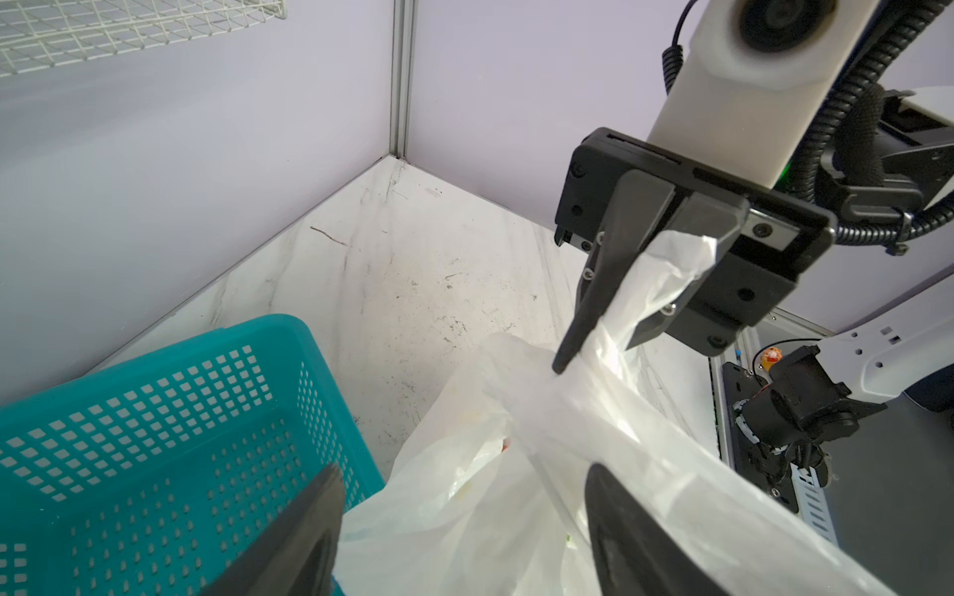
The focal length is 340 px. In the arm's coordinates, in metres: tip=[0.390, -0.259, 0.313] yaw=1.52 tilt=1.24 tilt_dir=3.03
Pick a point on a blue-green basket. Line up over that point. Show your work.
Blue-green basket: pixel (157, 458)
Spot straight below the gripper: (409, 592)
Offset right in the picture ≈ -0.244 m
Offset up in the picture ≈ 0.089 m
Picture right, in the arm's axes = (cos(yaw), sin(yaw)) = (cos(1.52), sin(1.52)) = (0.051, 0.999)
Picture up, in the arm's axes = (-sin(yaw), cos(yaw)) = (-0.999, 0.051)
Move = offset right × picture right + offset up × picture up = -0.244 × (0.051, 0.999) + 0.089 × (-0.999, 0.051) = (-0.101, -0.239) m
Target = tip + move = (0.390, -0.259) + (-0.101, -0.239) = (0.289, -0.498) m
Length of the move = √((-0.101)² + (-0.239)²) = 0.259 m
Lined up before moving (within 0.02 m)? 0.259 ≥ 0.02, so no
